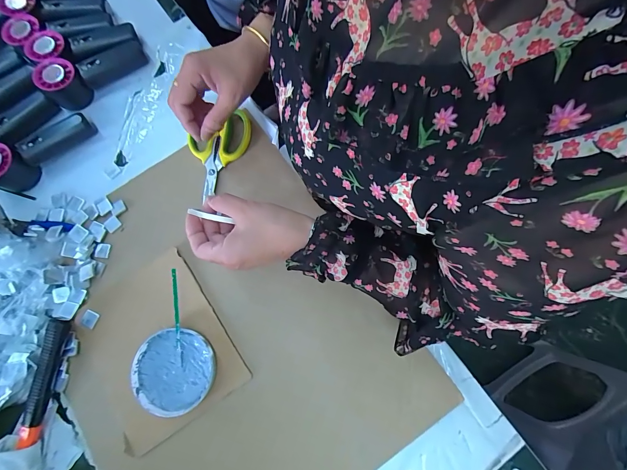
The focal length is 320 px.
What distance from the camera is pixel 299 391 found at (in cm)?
41.1

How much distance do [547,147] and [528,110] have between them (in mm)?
16

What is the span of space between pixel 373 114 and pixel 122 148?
46.3cm

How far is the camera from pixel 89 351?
0.420 metres

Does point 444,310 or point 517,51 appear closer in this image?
point 517,51

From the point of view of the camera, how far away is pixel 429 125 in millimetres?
156

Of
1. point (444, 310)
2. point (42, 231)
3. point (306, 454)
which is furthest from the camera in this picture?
point (42, 231)

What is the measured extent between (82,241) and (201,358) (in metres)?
0.239

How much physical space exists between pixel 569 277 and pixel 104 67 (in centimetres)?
64.5

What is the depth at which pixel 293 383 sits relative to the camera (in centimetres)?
41.3

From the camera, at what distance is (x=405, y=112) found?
0.159 meters

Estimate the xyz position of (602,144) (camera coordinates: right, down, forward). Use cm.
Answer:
(9.7, -3.0, 10.6)

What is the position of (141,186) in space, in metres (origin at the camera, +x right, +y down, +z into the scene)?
(-0.261, -0.074, 0.482)

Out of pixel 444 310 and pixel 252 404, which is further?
pixel 252 404

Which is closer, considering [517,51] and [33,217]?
[517,51]

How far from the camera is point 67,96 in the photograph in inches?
19.90

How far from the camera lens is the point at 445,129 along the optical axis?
0.149 m

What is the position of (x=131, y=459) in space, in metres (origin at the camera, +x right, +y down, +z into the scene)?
(-0.221, 0.272, 0.383)

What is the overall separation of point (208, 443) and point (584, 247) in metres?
0.417

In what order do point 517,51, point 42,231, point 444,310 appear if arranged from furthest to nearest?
point 42,231, point 444,310, point 517,51

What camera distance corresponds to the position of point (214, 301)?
0.421m

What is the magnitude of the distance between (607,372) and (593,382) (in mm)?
394

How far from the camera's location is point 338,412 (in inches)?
15.89
